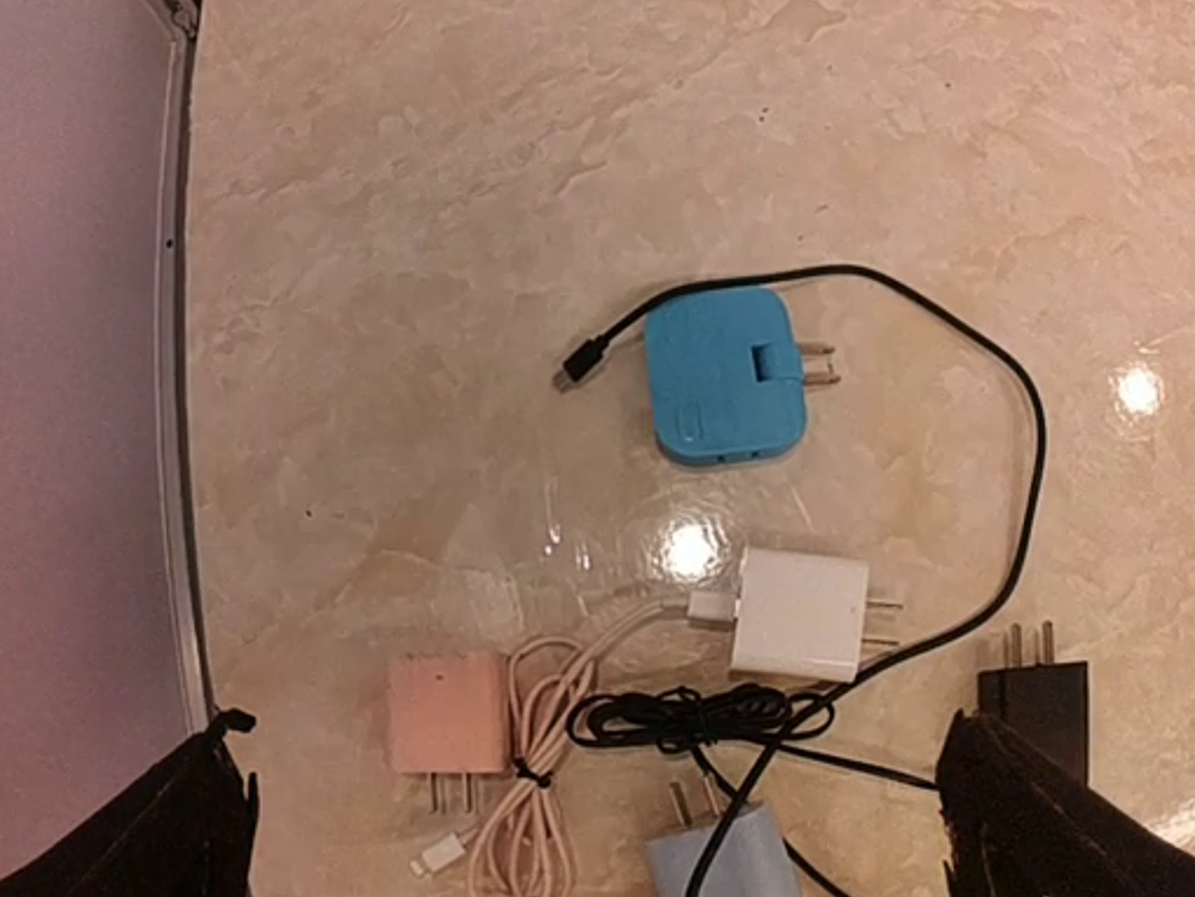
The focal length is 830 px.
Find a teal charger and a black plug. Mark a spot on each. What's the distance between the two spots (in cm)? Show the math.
Teal charger: pixel (727, 375), depth ≈ 30.1 cm
Black plug: pixel (1039, 699), depth ≈ 23.5 cm
Difference across the image ≈ 14.8 cm
Depth difference = 30.1 - 23.5 = 6.6 cm
Distance = √(difference across the image² + depth difference²) = √(14.8² + 6.6²) = 16.2 cm
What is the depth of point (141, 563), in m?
0.34
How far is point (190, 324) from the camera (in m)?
0.36
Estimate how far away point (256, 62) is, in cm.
42.7
